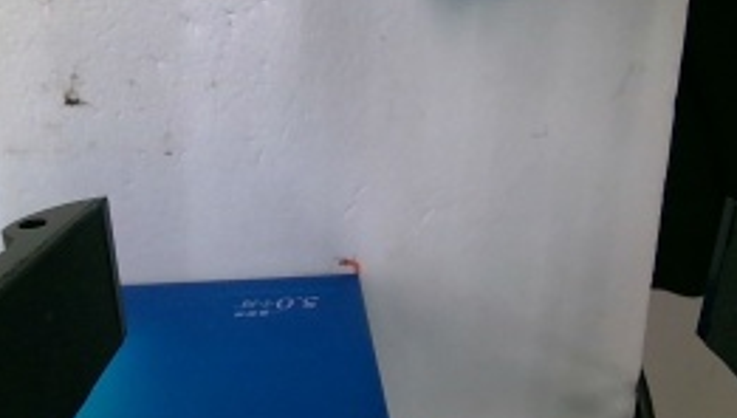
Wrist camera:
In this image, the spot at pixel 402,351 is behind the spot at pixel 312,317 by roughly 5.6 centimetres.
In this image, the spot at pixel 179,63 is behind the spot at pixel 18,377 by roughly 17.5 centimetres.
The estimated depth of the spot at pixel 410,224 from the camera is 27.6 centimetres.
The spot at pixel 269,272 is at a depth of 27.5 centimetres.
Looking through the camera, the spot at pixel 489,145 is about 26.9 centimetres away.
